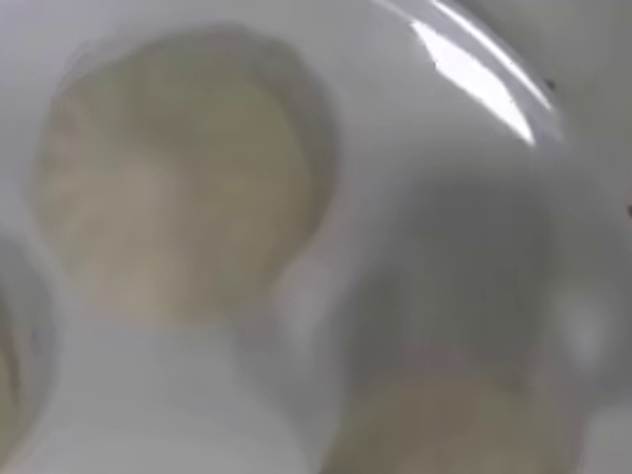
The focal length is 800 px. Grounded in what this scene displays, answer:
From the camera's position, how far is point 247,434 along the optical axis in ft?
0.828

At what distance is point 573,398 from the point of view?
0.257 m

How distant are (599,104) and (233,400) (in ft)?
0.530

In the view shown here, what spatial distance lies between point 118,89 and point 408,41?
0.090 m

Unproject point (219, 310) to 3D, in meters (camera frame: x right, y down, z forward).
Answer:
(-0.029, 0.023, 0.250)

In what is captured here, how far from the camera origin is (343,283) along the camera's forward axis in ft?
0.849

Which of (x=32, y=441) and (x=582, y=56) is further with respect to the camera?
(x=582, y=56)

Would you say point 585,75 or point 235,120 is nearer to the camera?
point 235,120

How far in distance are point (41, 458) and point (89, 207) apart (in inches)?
3.07

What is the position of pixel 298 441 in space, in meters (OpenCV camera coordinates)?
(-0.006, 0.066, 0.253)

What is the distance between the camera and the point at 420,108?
0.855 feet

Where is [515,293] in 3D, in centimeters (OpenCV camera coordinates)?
(6.7, 1.9, 26.0)

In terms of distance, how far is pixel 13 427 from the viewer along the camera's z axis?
9.54 inches

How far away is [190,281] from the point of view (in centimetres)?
24.5

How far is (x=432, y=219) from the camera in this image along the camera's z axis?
0.261 metres

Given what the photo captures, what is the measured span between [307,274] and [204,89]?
64 mm

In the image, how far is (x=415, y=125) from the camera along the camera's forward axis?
0.261 metres

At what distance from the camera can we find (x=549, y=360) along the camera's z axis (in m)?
0.258

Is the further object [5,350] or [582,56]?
[582,56]

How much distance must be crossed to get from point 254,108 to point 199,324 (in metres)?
0.069
